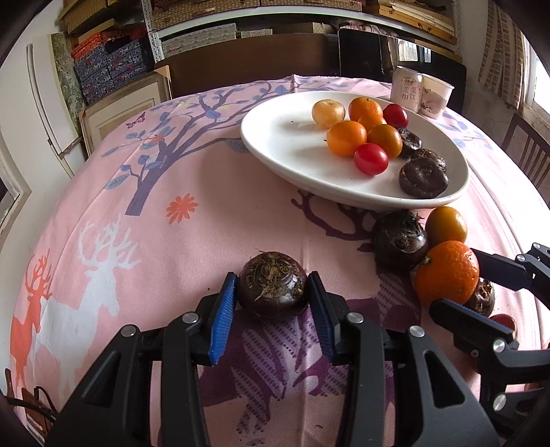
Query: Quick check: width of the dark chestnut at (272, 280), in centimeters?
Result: 3.5 centimeters
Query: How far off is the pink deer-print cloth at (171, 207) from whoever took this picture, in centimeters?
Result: 18.0 centimeters
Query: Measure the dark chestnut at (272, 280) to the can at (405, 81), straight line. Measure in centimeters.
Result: 41.1 centimeters
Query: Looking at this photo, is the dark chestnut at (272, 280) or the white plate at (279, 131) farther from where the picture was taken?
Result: the white plate
